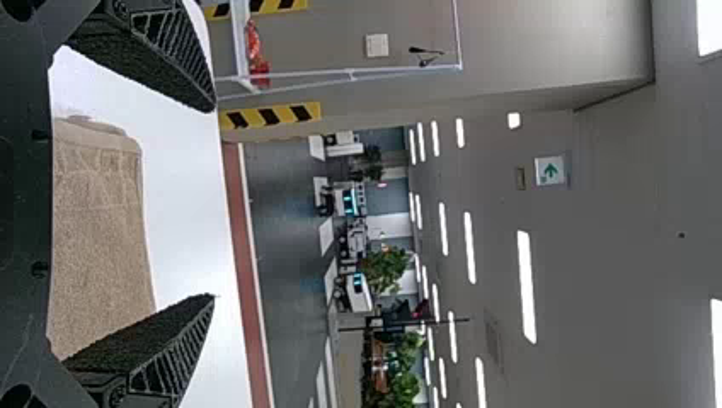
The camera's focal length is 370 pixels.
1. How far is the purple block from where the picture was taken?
No purple block in view.
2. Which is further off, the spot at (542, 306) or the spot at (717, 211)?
The spot at (542, 306).
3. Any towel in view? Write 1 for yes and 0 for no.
1
